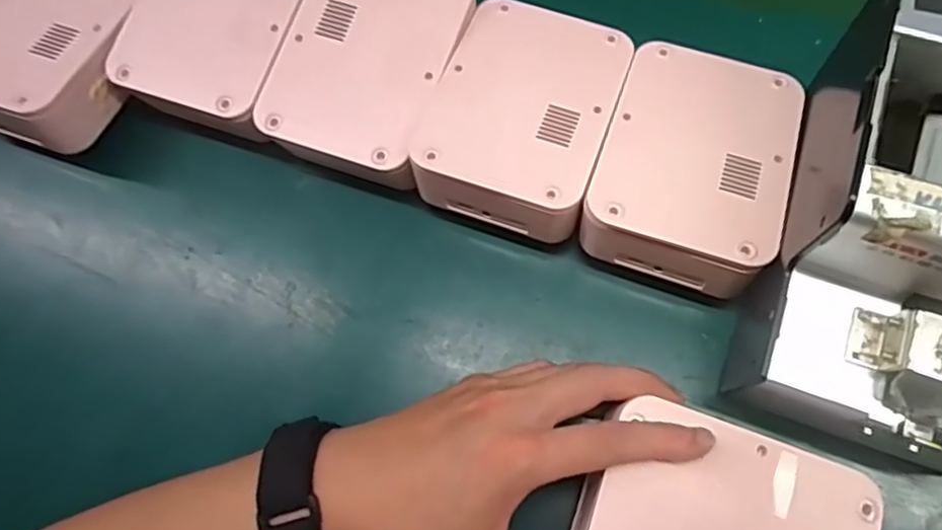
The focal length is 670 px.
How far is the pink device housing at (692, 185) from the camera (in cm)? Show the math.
Opposite edges: (737, 60), (665, 282)
Physical size ≈ 13.2 cm
Size in the image = √((737 − 665)² + (282 − 60)²) = 233 px
Distance = focal length × physical size / size in the image = 670 × 13.2 / 233 = 38.0 cm
